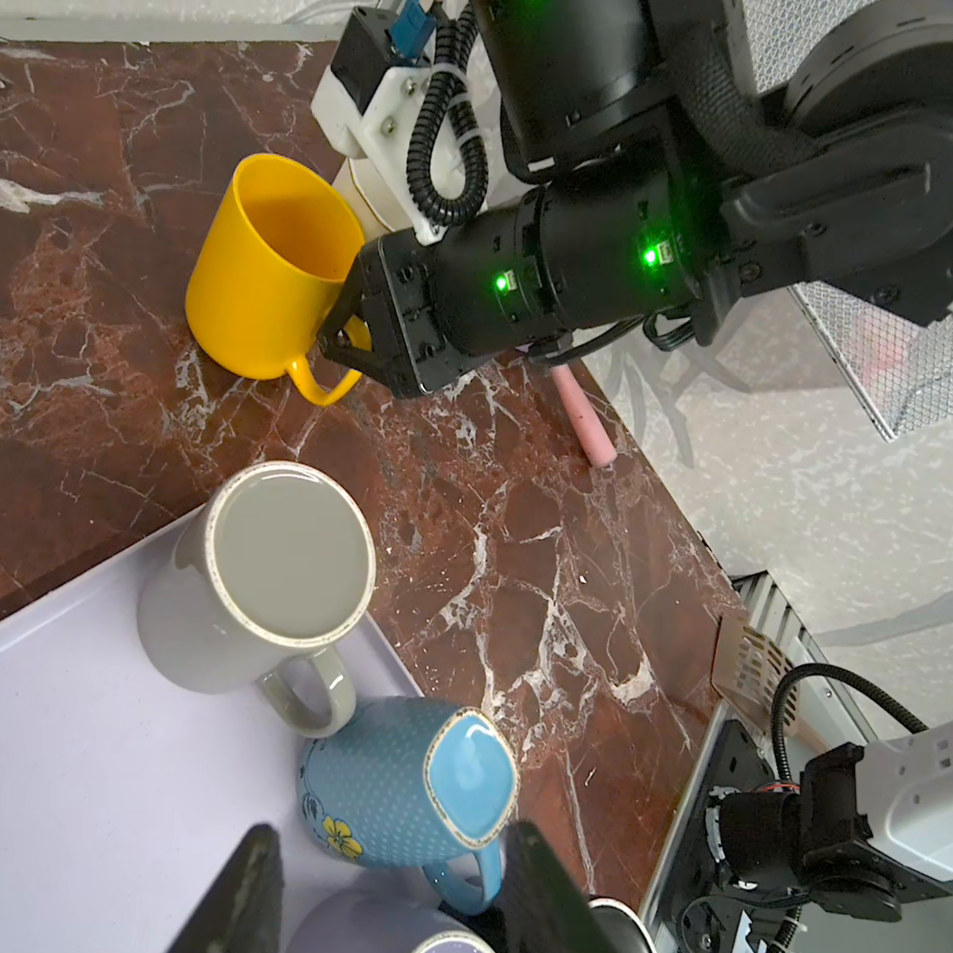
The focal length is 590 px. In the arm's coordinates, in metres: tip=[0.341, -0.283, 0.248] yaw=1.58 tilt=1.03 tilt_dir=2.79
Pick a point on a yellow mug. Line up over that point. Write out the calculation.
Yellow mug: pixel (263, 271)
Spot straight below the gripper: (130, 848)
Gap right in the image ≈ 0.003 m
Gap up in the image ≈ 0.250 m
Image right, in the arm's axes = (cos(yaw), sin(yaw)) = (cos(1.58), sin(1.58)) = (-0.009, 1.000)
Image up, in the arm's axes = (-sin(yaw), cos(yaw)) = (-1.000, -0.009)
Move = gap right × image right + gap up × image up = 0.003 × (-0.009, 1.000) + 0.250 × (-1.000, -0.009) = (-0.250, 0.001) m
Goal = tip + move = (0.341, -0.283) + (-0.250, 0.001) = (0.091, -0.282) m
Length of the move = √((-0.250)² + 0.001²) = 0.250 m
Already lined up (within 0.02 m)? 0.250 ≥ 0.02, so no
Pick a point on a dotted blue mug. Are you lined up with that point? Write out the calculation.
Dotted blue mug: pixel (398, 796)
Spot straight below the gripper: (130, 848)
Gap right in the image ≈ 0.093 m
Gap up in the image ≈ 0.019 m
Image right, in the arm's axes = (cos(yaw), sin(yaw)) = (cos(1.58), sin(1.58)) = (-0.009, 1.000)
Image up, in the arm's axes = (-sin(yaw), cos(yaw)) = (-1.000, -0.009)
Move = gap right × image right + gap up × image up = 0.093 × (-0.009, 1.000) + 0.019 × (-1.000, -0.009) = (-0.020, 0.093) m
Goal = tip + move = (0.341, -0.283) + (-0.020, 0.093) = (0.321, -0.190) m
Length of the move = √((-0.020)² + 0.093²) = 0.095 m
Lined up (within 0.02 m)? 0.095 ≥ 0.02, so no
